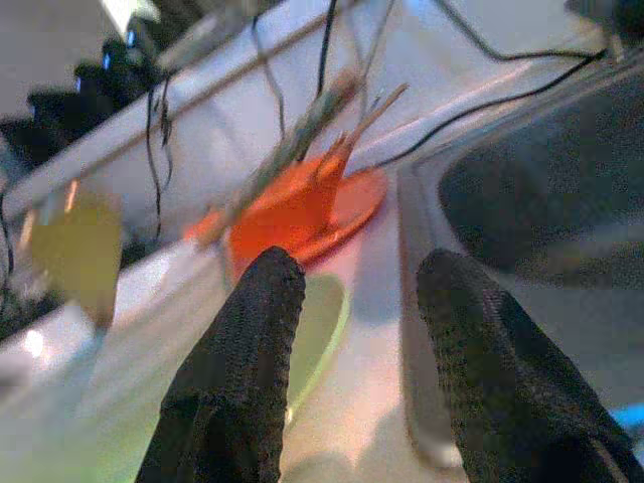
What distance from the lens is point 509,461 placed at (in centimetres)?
6.1

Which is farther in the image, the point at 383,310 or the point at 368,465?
the point at 383,310

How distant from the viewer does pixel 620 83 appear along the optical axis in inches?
15.55

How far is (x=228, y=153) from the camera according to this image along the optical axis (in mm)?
574

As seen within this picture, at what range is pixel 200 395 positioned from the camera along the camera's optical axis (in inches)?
2.37

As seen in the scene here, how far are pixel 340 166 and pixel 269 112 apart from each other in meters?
0.24

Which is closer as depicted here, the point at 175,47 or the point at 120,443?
the point at 120,443

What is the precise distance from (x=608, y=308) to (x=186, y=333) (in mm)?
152

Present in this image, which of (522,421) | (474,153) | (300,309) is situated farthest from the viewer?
(474,153)

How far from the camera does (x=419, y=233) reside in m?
0.28

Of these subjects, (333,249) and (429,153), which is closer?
(333,249)

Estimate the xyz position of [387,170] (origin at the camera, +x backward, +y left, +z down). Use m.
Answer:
(-0.497, -0.076, -0.088)

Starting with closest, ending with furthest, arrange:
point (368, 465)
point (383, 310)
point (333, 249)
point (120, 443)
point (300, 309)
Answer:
point (300, 309), point (368, 465), point (120, 443), point (383, 310), point (333, 249)

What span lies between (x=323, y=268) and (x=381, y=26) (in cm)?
33.5

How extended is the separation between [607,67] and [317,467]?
1.590 feet

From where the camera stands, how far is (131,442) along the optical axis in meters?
0.16

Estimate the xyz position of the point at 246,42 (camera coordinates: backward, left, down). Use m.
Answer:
(-0.499, 0.100, -0.249)

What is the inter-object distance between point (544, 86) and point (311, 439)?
486 mm

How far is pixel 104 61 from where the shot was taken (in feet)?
2.03

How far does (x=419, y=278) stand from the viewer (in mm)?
104

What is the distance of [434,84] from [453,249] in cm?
34.0

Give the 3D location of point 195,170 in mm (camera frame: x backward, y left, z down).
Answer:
(-592, 192, -106)

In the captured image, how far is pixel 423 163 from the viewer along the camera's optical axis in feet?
1.47
